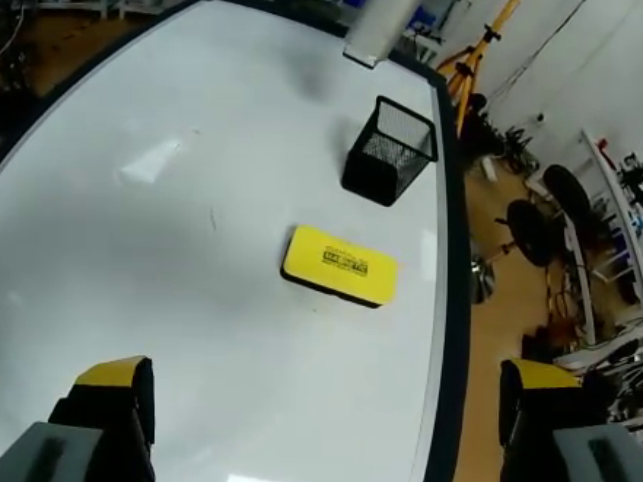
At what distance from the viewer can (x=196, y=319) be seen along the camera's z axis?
0.246 metres

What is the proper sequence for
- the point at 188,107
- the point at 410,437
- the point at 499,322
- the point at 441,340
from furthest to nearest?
the point at 499,322 → the point at 188,107 → the point at 441,340 → the point at 410,437

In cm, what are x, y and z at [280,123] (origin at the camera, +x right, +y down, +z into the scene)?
(-5.5, -15.8, 38.9)

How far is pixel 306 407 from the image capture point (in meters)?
0.241

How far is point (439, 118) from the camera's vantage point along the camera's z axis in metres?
0.543

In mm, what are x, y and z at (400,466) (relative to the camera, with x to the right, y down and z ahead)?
(75, 222, 234)

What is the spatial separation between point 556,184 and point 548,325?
100.1cm

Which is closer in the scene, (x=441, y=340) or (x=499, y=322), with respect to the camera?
(x=441, y=340)

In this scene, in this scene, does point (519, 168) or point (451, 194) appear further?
point (519, 168)

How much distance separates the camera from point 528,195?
2.134 meters

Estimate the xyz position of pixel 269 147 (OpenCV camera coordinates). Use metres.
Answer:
(-0.065, -0.114, 0.361)

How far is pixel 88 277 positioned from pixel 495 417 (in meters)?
1.610

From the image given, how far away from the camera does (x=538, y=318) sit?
1521 mm

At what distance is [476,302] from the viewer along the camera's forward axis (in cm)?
138.4

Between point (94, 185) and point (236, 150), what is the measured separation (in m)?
0.174

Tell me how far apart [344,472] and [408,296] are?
0.653 feet

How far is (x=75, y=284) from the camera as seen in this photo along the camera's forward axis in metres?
0.215

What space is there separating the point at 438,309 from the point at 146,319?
0.998 feet

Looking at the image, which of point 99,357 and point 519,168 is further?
point 519,168

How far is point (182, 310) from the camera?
245 mm

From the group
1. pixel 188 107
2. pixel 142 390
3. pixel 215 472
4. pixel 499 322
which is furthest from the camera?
pixel 499 322

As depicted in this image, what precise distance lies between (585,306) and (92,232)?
245.0cm

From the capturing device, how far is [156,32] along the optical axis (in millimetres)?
411
